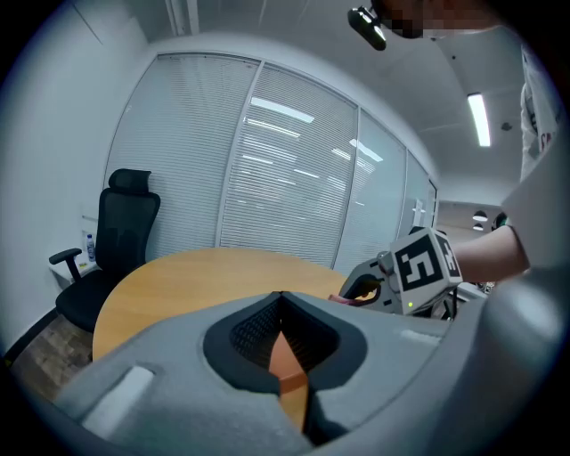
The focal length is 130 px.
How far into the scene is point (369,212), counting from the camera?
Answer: 54.7 in
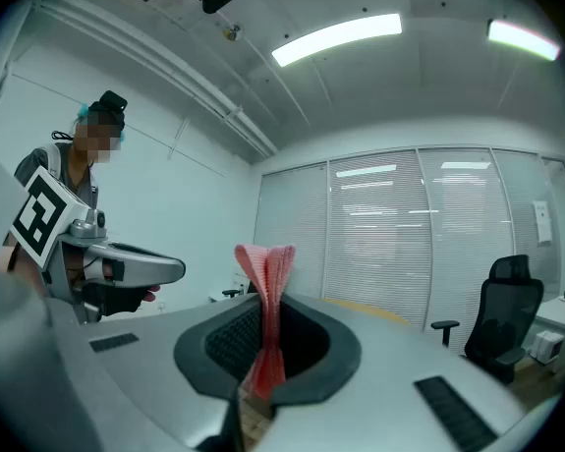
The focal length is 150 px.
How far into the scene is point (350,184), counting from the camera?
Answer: 68.0 in
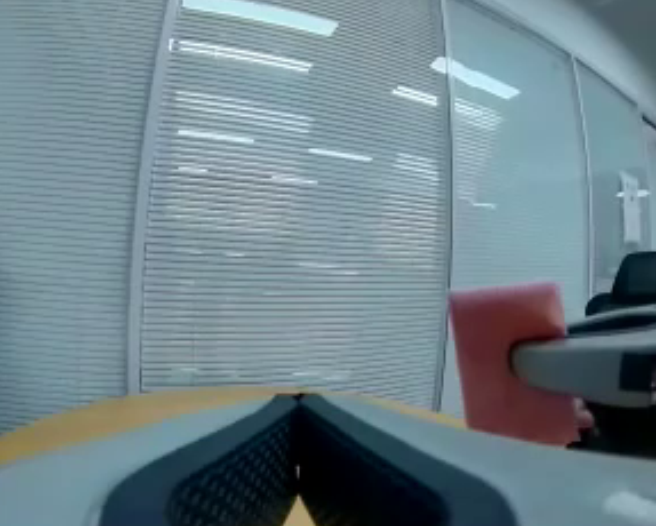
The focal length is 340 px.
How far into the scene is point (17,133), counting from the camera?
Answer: 30.4 in
